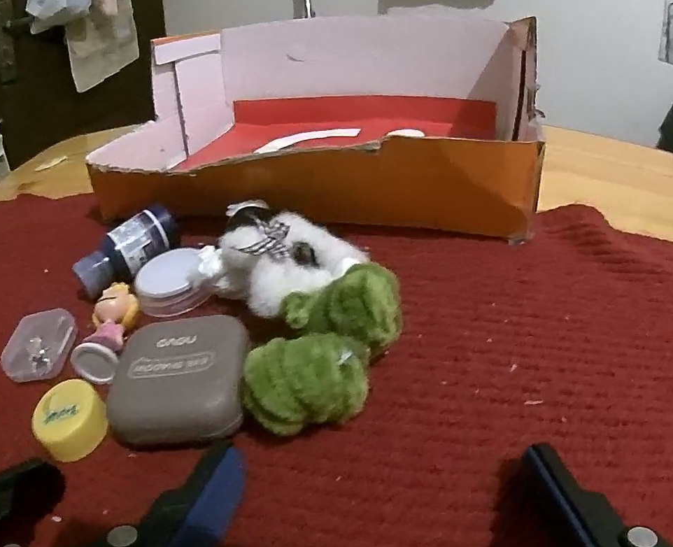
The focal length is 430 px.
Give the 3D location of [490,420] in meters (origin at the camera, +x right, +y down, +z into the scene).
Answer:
(0.047, 0.045, 0.123)

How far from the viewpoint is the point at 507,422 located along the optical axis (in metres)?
0.121

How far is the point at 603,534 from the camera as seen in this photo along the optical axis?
0.062 metres

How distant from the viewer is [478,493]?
10.3 centimetres

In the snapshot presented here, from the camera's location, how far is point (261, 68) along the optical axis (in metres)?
0.391

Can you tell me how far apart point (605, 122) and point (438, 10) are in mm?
653

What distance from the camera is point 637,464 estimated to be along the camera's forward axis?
0.100 meters

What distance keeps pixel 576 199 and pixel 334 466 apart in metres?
0.245

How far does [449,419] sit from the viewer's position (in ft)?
0.409

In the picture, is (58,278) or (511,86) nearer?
(58,278)

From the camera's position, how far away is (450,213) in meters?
0.203

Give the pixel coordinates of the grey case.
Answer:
[180,380]

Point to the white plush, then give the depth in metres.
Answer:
(285,272), 0.150 metres

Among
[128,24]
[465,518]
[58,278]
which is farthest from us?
[128,24]

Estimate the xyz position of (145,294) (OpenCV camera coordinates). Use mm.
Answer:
(-84, 7, 176)

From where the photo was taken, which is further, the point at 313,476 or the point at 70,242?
the point at 70,242

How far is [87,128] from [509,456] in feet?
5.281

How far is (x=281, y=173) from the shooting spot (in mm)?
198

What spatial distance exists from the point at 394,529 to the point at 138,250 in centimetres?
17.2

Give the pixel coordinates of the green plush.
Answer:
(313, 377)
